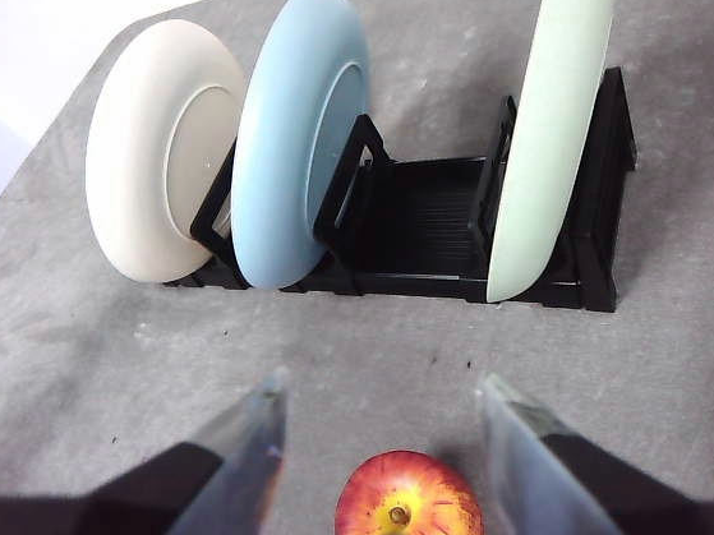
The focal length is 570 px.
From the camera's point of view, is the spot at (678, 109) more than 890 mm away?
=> No
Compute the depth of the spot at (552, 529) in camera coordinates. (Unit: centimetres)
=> 6.5
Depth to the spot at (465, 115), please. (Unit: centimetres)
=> 48.9
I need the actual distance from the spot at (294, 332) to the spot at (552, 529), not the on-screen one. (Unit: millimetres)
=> 393
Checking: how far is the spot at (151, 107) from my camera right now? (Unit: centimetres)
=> 39.7
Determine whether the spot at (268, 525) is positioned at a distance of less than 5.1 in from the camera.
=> Yes
